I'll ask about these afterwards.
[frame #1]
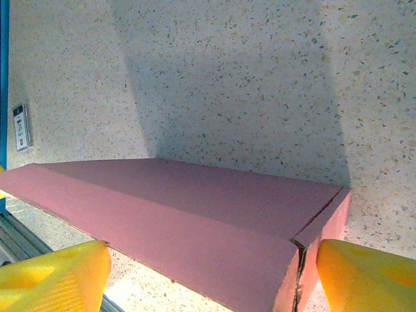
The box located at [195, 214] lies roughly 0.022 metres from the fingertips.
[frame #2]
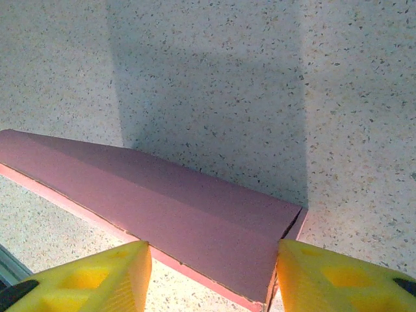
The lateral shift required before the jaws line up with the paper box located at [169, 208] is 0.023 metres to the left.
